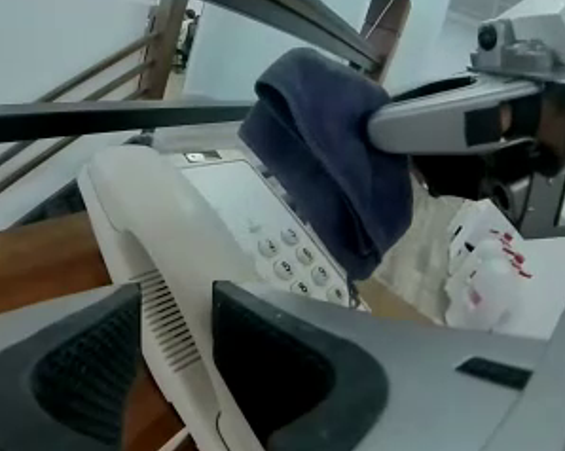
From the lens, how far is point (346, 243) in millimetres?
187

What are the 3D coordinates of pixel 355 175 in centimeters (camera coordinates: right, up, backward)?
(4.3, 2.8, -17.2)

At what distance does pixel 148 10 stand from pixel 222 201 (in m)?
2.182

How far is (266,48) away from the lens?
11.618 ft

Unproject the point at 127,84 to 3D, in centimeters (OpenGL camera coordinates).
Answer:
(-111.7, 104.3, -172.5)

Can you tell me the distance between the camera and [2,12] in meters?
0.757

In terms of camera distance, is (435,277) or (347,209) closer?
(347,209)

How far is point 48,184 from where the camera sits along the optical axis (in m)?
1.611

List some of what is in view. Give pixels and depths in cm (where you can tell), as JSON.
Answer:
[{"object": "keypad", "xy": [285, 249]}, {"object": "cloth", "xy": [328, 150], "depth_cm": 16.8}]

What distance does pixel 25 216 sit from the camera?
61.64 inches

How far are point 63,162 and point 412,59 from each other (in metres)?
3.834

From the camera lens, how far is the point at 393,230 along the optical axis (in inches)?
7.46

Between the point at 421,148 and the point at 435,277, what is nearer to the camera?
the point at 421,148

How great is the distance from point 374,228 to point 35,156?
2141 millimetres

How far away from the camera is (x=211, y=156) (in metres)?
0.256

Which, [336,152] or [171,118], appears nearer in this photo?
[336,152]

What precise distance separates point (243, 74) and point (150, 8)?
2.425 m

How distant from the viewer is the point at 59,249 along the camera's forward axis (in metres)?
0.210
